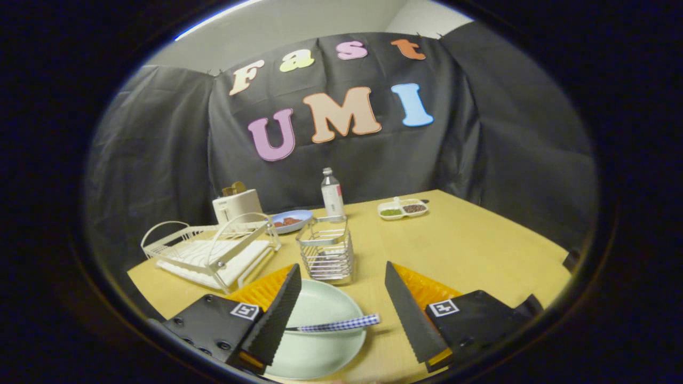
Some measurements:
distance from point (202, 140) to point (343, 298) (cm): 132
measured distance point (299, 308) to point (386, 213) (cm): 39
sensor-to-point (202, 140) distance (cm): 83
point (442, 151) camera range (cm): 71
